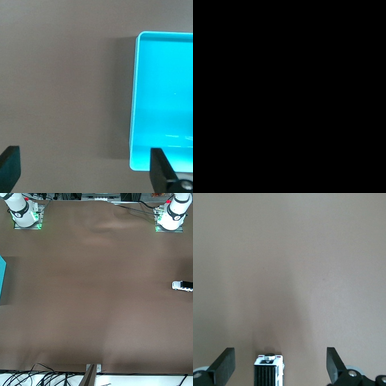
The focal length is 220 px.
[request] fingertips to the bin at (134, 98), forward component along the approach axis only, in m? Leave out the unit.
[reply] 0.331
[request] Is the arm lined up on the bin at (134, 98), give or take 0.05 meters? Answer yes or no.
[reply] No
